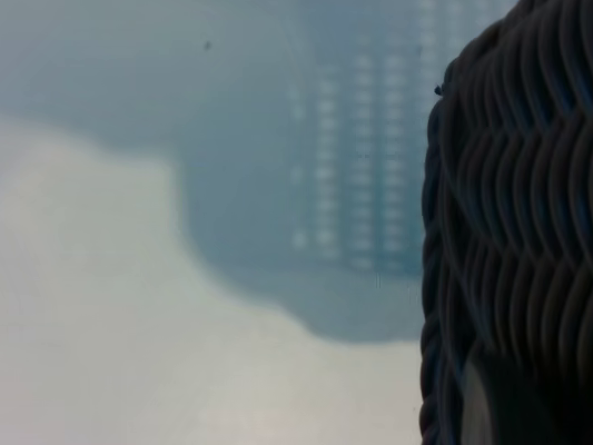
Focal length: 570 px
(1) What's the camera's distance to the spot at (164, 439) in cm? Digits only.
Solution: 20.6
(2) Let me know the depth of the spot at (106, 138). I need it in cm. Digits only.
Solution: 18.5
(3) From this vantage point, how far off is the spot at (81, 292) in cm? Digits only.
Solution: 19.2
(4) Let me know the depth of the spot at (19, 75). I need it in cm. Digits only.
Solution: 17.6
